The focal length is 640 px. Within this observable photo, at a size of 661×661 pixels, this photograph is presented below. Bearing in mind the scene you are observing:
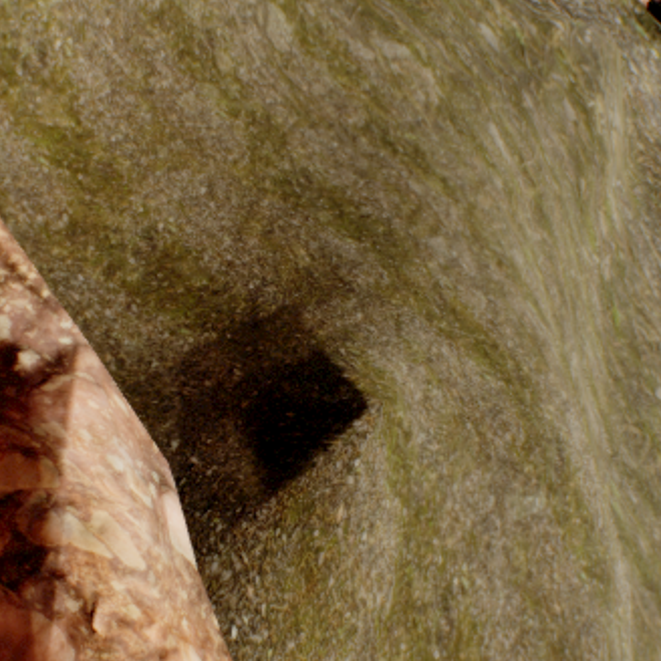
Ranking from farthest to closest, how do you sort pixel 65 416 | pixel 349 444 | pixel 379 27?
pixel 379 27
pixel 349 444
pixel 65 416

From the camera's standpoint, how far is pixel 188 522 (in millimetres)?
5997

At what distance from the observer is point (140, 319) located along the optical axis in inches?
303

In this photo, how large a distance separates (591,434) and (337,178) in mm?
9360

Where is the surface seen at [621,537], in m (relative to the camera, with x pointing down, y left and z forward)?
(4.84, -6.64, 15.44)

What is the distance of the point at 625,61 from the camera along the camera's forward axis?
165 ft

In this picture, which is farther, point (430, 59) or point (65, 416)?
point (430, 59)

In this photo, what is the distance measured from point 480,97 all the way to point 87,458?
53.7 feet

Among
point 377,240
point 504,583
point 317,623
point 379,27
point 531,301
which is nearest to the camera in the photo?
point 317,623

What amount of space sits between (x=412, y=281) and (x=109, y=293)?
4825mm

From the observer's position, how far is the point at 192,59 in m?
11.1

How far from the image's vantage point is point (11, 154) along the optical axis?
26.2 ft

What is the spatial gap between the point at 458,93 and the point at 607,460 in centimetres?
1019

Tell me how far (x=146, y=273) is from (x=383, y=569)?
465cm

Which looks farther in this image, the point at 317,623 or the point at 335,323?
the point at 335,323

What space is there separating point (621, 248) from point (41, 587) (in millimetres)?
27150

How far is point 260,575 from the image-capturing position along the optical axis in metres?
5.92

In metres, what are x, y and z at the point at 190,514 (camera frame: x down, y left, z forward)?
(1.81, 1.38, 6.05)

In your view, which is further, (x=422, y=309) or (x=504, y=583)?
(x=422, y=309)

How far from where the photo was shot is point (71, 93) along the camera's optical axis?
29.9 ft

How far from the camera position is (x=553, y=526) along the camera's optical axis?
9566 millimetres

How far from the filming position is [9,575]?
13.2 ft

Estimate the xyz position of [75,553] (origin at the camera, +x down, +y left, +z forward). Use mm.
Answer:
(1564, 1787, 4236)
